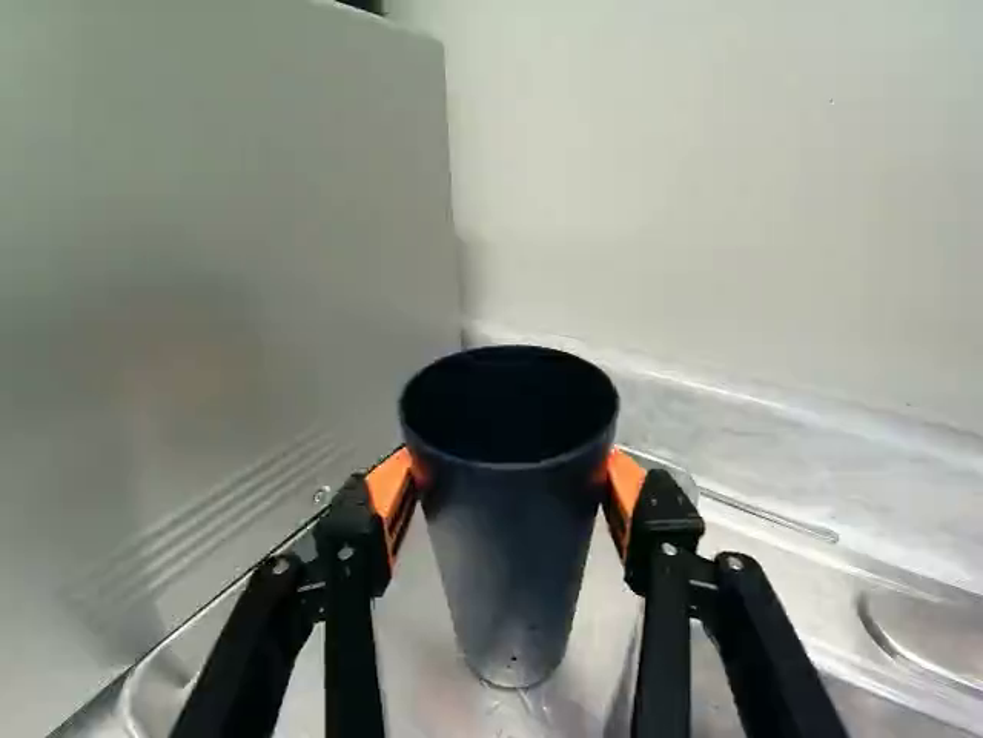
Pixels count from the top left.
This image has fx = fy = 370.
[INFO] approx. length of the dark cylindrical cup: 148 millimeters.
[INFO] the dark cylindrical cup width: 66 millimeters.
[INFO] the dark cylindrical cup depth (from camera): 185 millimeters.
